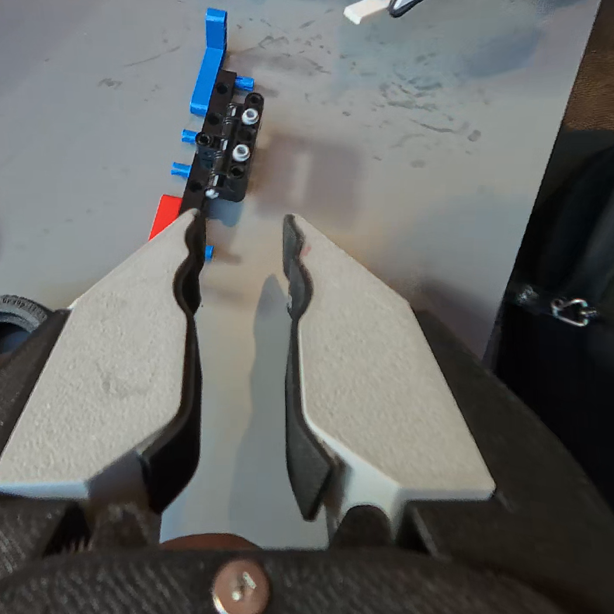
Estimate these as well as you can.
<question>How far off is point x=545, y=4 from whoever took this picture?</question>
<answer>236 mm.</answer>
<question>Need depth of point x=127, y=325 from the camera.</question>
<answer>Depth: 87 mm.</answer>
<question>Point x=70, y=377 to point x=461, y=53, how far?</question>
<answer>Around 223 mm, point to point.</answer>
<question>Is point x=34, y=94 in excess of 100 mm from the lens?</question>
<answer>yes</answer>
